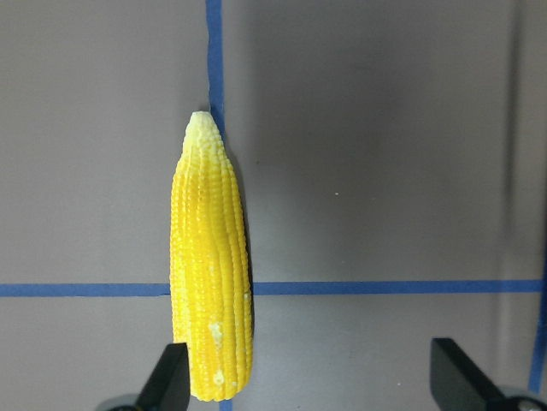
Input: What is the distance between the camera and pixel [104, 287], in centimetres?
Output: 28.9 cm.
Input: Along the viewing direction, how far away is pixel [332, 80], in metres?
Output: 0.264 m.
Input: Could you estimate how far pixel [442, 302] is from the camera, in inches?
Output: 11.7 in.
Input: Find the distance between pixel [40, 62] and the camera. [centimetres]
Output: 25.6 cm.
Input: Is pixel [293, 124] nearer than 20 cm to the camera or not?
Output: Nope.
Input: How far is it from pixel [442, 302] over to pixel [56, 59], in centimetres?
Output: 31.7 cm.
